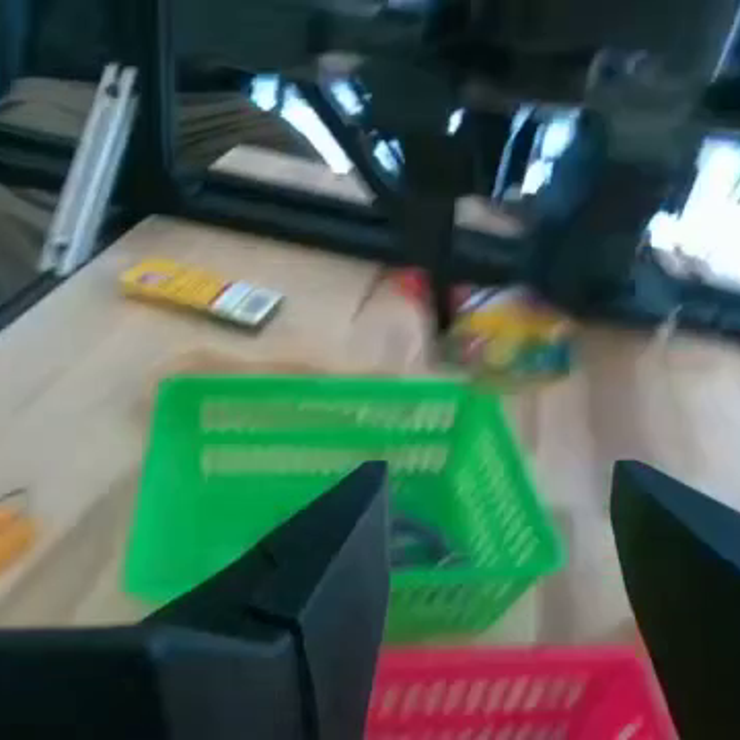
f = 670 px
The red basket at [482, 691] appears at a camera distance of 21.4 centimeters.
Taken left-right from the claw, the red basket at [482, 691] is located 0.1 centimeters to the left.
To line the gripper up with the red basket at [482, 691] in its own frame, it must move 11.7 centimeters down.
